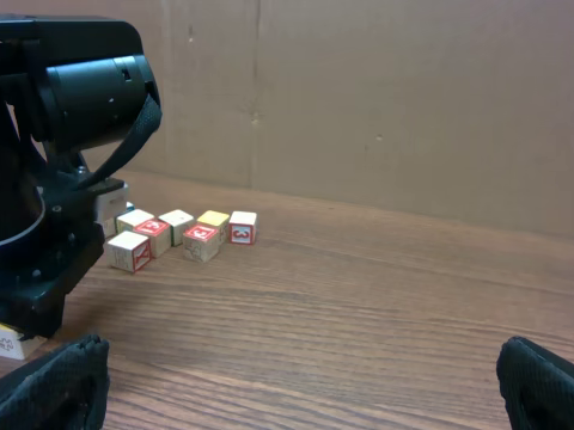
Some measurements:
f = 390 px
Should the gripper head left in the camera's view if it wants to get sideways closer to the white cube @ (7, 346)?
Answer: yes
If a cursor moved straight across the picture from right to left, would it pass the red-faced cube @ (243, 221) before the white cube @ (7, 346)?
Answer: yes
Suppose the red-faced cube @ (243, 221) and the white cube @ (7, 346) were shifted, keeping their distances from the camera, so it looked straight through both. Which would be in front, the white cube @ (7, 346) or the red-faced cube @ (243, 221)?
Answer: the white cube
